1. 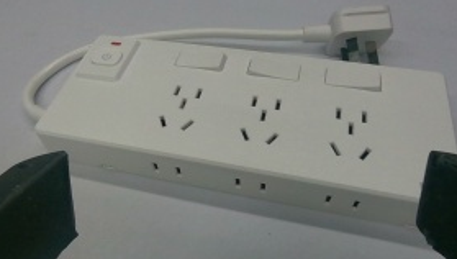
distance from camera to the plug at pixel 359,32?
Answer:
About 21.9cm.
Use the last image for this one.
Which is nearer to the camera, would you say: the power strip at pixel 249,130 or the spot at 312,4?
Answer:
The power strip at pixel 249,130.
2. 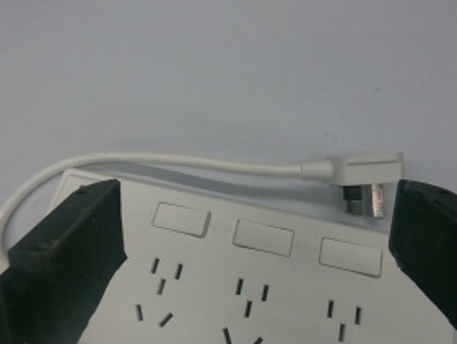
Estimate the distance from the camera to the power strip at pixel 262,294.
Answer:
About 16.9cm.
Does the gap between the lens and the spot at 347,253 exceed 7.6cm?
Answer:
Yes.
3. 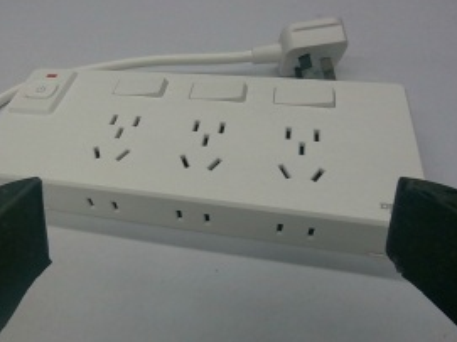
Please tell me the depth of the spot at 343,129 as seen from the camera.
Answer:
About 17.6cm.
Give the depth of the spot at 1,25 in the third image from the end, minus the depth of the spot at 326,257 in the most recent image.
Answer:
13.1cm.
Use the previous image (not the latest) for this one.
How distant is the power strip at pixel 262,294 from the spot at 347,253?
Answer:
About 4.6cm.
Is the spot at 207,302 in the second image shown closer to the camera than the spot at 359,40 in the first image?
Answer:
Yes.
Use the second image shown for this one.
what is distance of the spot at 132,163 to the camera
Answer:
About 23.0cm.
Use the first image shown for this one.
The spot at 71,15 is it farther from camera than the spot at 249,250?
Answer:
Yes.
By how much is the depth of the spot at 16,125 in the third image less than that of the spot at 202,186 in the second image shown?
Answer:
3.6cm.
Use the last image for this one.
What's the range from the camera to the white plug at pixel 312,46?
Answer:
About 20.9cm.
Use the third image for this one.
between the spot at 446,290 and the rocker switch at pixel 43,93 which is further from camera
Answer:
The rocker switch at pixel 43,93.
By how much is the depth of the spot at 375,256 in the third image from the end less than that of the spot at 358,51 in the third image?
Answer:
9.0cm.
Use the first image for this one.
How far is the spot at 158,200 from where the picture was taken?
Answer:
About 18.4cm.
